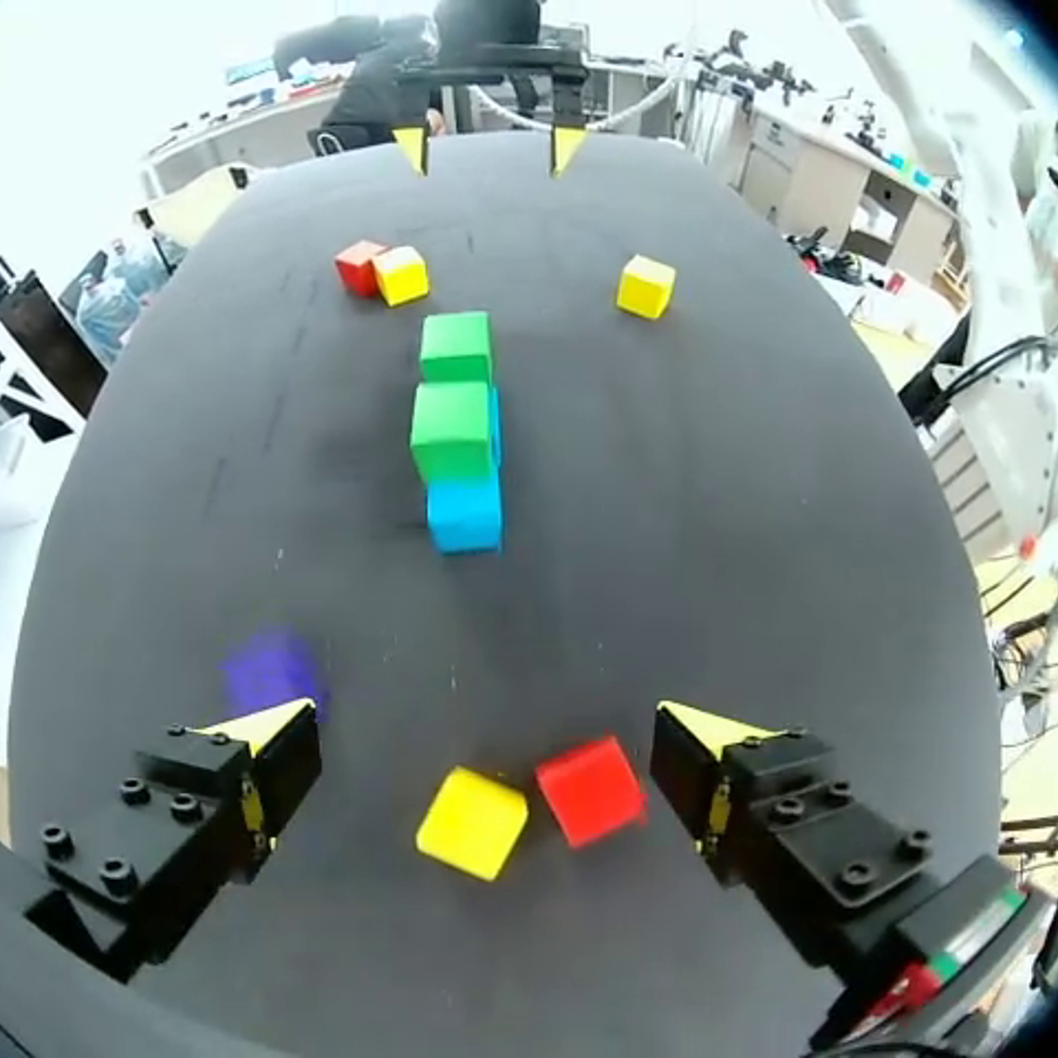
**Question:** Would the green cube at x=450, y=439 make it through a 5 centimeters-wide passage?
A) No
B) Yes
**Answer:** B)

**Question:** In this picture, how far from the camera is the green cube at x=450, y=439?
A) 36.1 centimeters
B) 8.1 centimeters
C) 17.1 centimeters
**Answer:** C)

**Question:** Tell me: the red cube at x=591, y=792 or the end yellow cube at x=402, y=270, which is nearer the camera?
A) the red cube
B) the end yellow cube
**Answer:** A)

**Question:** If I drew a straight line from the red cube at x=591, y=792 to the green cube at x=450, y=439, how long would it be?
A) 13.9 centimeters
B) 26.9 centimeters
C) 52.1 centimeters
D) 7.2 centimeters
**Answer:** A)

